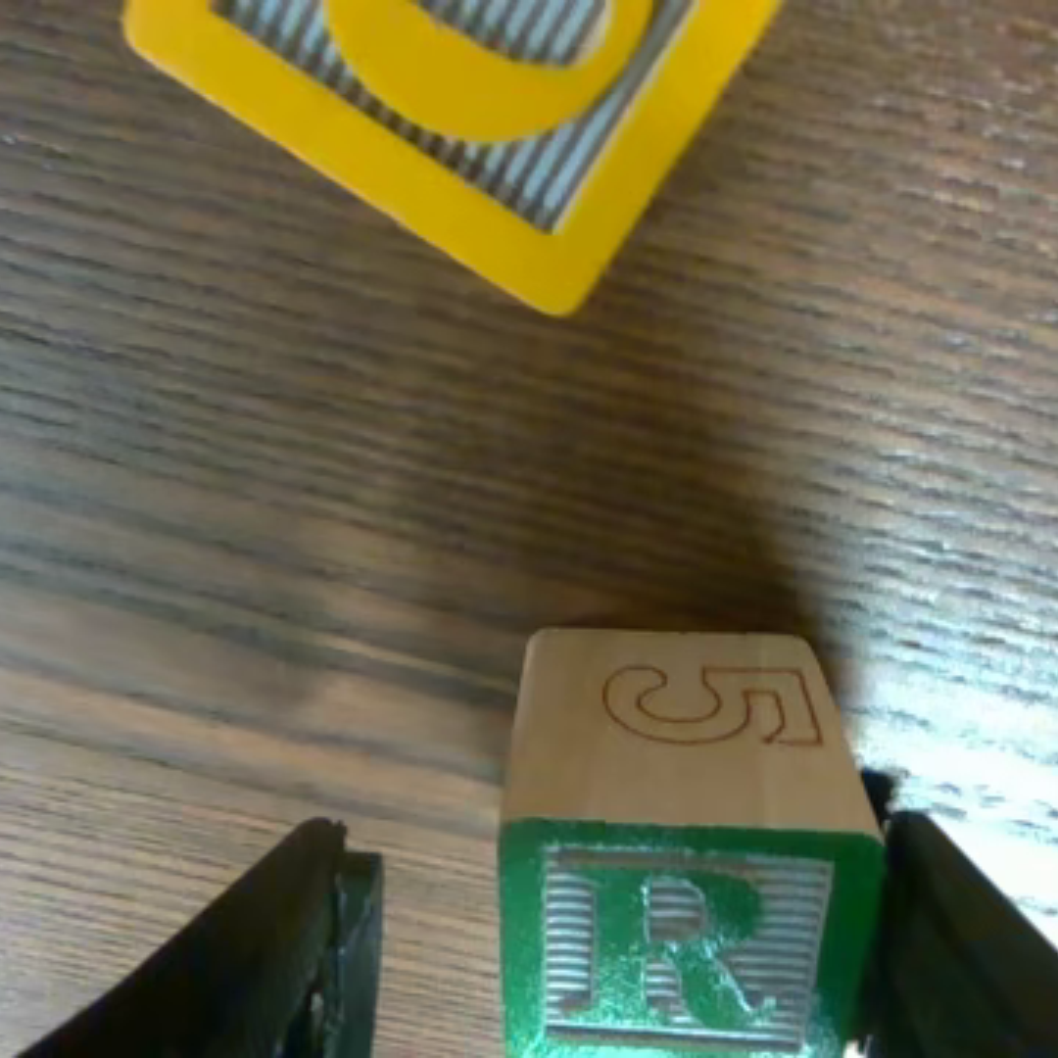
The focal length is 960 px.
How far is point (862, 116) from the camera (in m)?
0.082
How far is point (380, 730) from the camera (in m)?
0.110
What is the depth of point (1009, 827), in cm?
11.0
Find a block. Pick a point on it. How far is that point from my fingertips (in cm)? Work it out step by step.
Where the fingertips would meet: at (548, 876), depth: about 9.5 cm
Block: at (692, 850), depth: about 7.4 cm
Ahead = object depth - fingertip depth = 7.4 - 9.5 = -2.1 cm
Right of the fingertips: about 1.1 cm
Down from the fingertips: about -1.0 cm
Straight-line distance = sqrt(ahead^2 + right^2 + down^2) = sqrt((-2.1)^2 + 1.1^2 + (-1.0)^2) = 2.6 cm
